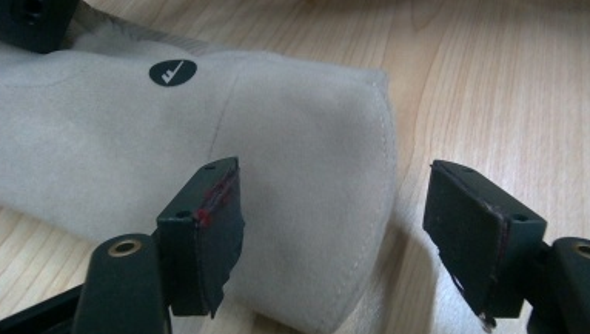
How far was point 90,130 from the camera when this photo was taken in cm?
11.3

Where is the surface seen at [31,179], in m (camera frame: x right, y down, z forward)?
(-0.083, 0.004, 0.107)

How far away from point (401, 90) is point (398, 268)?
0.246 ft

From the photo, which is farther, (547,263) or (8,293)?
(8,293)

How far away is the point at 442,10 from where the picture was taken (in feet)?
0.541

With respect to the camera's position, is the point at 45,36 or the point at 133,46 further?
the point at 133,46

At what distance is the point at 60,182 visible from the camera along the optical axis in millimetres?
107

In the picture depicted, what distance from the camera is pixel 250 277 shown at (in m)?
0.092

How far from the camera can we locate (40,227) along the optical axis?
110 mm

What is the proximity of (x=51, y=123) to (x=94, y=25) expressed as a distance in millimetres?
70

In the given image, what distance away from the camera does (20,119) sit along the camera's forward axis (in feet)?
0.372

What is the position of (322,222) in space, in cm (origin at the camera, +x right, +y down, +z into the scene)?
(0.8, 1.6, 9.7)

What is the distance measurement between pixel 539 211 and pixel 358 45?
100mm

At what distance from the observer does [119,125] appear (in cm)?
11.4

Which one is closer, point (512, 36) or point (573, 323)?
point (573, 323)

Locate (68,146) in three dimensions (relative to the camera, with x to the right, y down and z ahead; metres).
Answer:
(-0.074, -0.007, 0.111)

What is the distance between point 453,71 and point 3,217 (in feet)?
0.599

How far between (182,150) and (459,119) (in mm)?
105

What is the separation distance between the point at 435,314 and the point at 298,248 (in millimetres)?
46

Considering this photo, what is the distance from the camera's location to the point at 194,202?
0.070m

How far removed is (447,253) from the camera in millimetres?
81

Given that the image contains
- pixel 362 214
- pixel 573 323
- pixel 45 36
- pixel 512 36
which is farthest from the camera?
pixel 512 36

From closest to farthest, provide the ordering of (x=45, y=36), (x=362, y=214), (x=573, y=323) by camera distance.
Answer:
1. (x=573, y=323)
2. (x=362, y=214)
3. (x=45, y=36)
